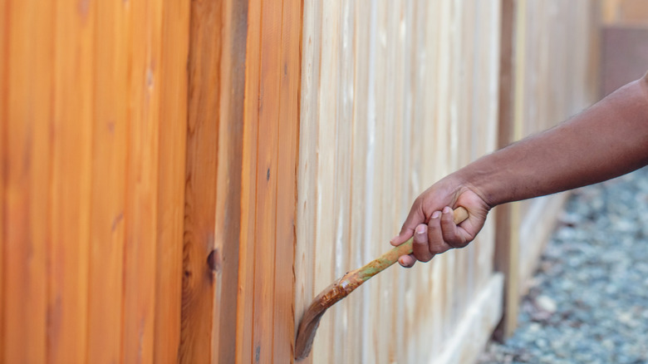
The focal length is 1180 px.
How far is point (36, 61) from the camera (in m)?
1.121
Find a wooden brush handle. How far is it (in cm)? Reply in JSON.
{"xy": [400, 252], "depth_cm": 143.0}
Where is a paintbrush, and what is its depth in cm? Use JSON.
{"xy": [348, 287], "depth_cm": 141.3}
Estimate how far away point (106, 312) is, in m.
1.184
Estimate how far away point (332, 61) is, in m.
1.475
